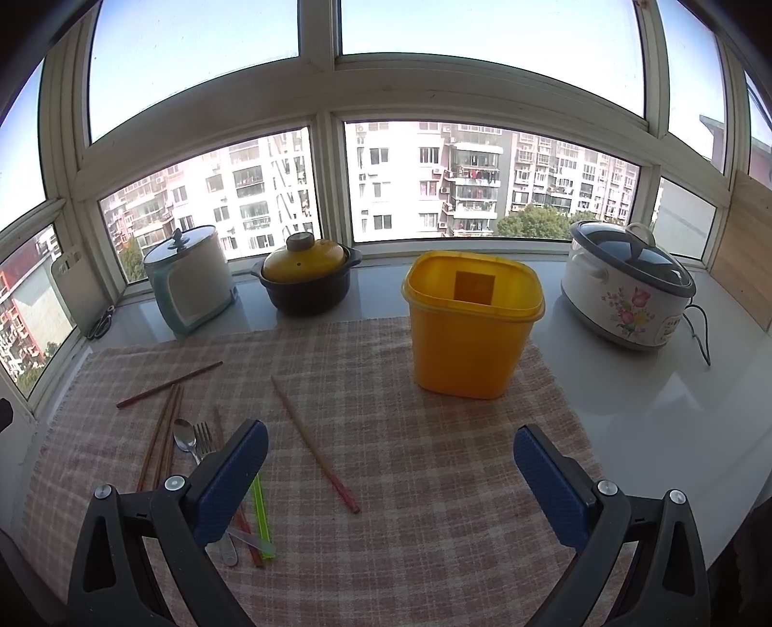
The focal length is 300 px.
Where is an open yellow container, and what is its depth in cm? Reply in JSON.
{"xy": [471, 318], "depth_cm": 26.1}
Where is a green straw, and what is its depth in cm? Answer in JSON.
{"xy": [262, 511], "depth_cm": 24.0}
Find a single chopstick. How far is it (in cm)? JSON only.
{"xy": [312, 445], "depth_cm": 30.2}
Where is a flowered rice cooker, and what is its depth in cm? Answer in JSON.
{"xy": [627, 284], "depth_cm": 32.8}
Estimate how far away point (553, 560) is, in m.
0.185
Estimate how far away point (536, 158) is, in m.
0.546
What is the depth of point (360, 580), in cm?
19.2
